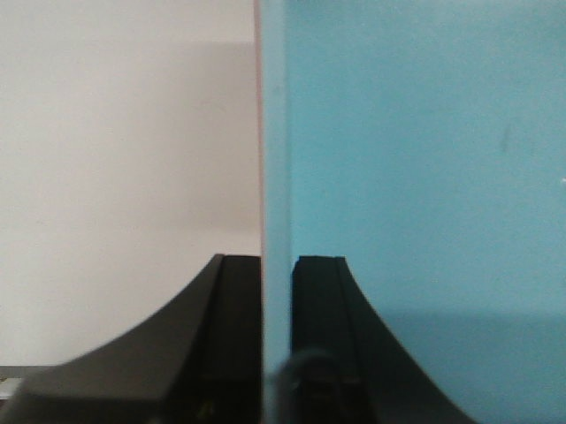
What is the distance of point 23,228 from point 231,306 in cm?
25.2

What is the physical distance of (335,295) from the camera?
0.095m

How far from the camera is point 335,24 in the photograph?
6.98 inches

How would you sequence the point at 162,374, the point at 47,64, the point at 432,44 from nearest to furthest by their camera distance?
the point at 162,374 < the point at 432,44 < the point at 47,64

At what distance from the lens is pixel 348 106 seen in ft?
0.604

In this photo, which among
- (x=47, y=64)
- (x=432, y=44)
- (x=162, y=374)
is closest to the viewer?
(x=162, y=374)

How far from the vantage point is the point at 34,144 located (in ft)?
0.945

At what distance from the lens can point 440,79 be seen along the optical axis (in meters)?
0.183

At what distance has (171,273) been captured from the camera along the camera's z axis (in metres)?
0.299

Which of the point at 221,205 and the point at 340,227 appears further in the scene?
the point at 221,205

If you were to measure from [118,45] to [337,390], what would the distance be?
10.81 inches

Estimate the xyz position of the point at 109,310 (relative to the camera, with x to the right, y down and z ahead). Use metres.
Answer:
(-0.113, 0.082, 0.300)

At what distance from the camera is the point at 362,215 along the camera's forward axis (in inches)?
7.51

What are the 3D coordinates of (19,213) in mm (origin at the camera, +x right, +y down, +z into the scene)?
(-167, 14, 287)

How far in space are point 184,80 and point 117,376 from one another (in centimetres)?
25.3

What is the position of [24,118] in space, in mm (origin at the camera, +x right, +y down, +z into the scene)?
(-162, -48, 284)

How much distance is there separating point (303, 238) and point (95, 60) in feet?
0.624

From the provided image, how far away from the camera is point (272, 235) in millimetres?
90

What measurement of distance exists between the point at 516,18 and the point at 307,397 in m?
0.181

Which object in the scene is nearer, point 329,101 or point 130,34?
point 329,101

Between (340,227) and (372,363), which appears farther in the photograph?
(340,227)

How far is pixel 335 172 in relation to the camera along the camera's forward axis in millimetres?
193

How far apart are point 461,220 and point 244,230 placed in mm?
147
